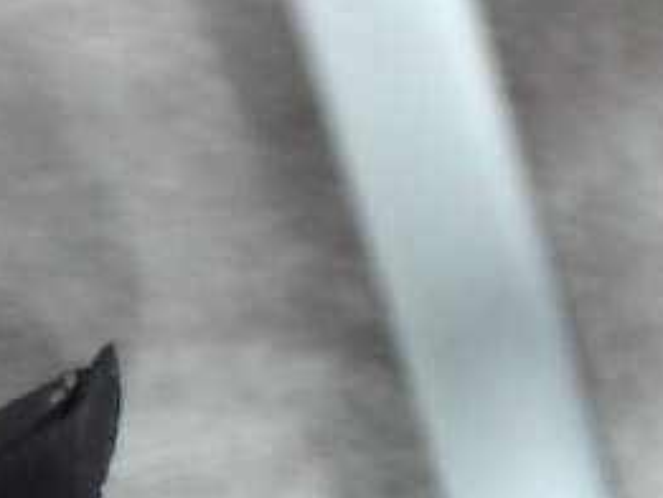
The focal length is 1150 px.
Input: Camera-to-point at (113, 362) range?
(A) 3.4 cm (B) 13.6 cm (C) 6.8 cm
Output: B
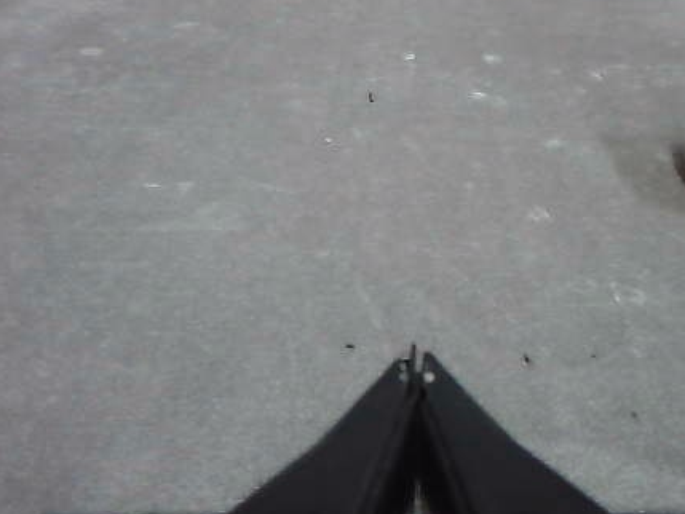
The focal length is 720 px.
Input: Camera-to-point at (395, 160) range?
(A) 22.2 cm (B) 42.2 cm (C) 11.7 cm
Output: B
